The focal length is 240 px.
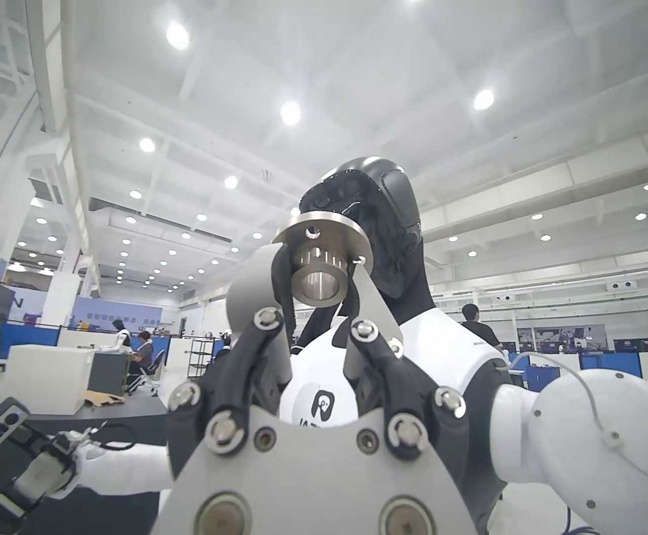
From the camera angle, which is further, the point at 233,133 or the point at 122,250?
the point at 122,250

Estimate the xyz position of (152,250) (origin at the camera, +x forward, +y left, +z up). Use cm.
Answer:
(691.0, 475.9, 60.1)

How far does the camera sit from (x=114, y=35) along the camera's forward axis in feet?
9.127

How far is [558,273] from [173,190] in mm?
9047

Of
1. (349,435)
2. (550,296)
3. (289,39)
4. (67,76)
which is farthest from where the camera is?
(550,296)

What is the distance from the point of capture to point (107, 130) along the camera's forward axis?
3.977 meters

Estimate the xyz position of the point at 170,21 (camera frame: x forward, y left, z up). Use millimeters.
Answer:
(2684, 1782, 3052)

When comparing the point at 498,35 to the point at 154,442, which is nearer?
the point at 154,442

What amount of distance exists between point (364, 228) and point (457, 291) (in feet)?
25.194

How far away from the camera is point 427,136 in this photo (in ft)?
12.494

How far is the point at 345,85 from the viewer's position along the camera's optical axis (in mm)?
3295

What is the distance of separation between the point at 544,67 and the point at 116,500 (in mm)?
5317

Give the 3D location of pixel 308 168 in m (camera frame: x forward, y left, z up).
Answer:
(4.616, 0.132, 1.946)

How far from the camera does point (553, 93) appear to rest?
9.529 feet

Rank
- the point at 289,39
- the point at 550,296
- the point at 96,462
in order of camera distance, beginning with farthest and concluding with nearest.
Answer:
the point at 550,296 → the point at 289,39 → the point at 96,462

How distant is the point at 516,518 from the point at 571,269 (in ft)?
20.348

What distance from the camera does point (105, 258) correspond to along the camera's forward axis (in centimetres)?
662.2

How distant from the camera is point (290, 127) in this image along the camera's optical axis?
12.871 feet

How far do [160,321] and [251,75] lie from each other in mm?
6369

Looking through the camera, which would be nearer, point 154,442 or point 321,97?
point 154,442

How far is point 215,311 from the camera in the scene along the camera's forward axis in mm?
7002

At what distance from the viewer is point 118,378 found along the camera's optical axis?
261.9 centimetres

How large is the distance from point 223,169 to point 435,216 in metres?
4.471
